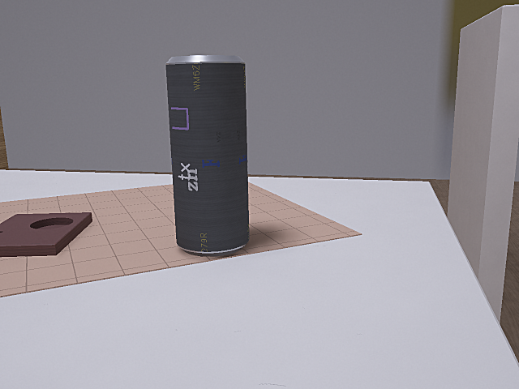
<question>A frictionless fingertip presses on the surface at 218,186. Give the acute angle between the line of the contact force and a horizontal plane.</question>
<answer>0 deg</answer>
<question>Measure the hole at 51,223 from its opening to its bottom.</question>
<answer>0.6 centimetres</answer>
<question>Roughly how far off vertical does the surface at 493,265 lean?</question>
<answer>0 deg</answer>
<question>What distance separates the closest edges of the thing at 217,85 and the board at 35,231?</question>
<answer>8.3 centimetres</answer>
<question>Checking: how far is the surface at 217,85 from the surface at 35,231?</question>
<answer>18.6 centimetres</answer>
